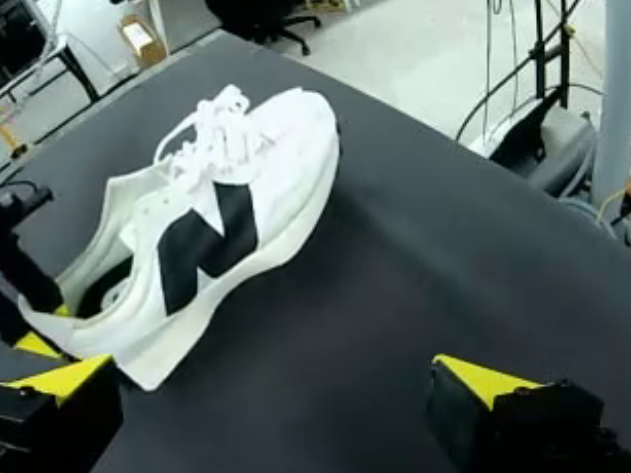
Distance of the shoe at (208, 221) from the lens in m?

0.295

If I'm looking through this camera, how far away is point (317, 208) in m?

0.344

Who's farther from the camera here, point (481, 140) or point (336, 346)?

point (481, 140)

Quick one: depth of point (44, 330) in m?

0.253

What's farther from the viewpoint: point (494, 233) or point (27, 5)?

point (27, 5)

what depth is point (407, 219) at
Give it in m.

0.441

